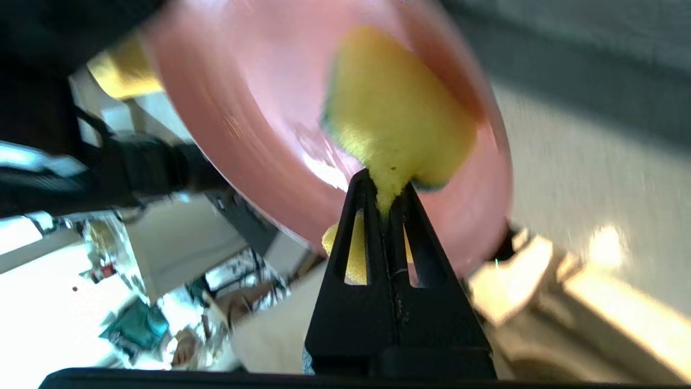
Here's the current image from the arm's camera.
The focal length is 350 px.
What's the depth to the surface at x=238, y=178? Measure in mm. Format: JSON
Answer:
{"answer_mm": 256}
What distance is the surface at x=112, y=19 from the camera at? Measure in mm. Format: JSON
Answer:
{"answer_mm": 153}
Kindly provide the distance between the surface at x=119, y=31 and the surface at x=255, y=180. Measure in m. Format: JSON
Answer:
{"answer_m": 0.127}
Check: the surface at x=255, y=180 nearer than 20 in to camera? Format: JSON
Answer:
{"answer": true}
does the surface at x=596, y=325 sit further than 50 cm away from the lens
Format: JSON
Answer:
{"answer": true}
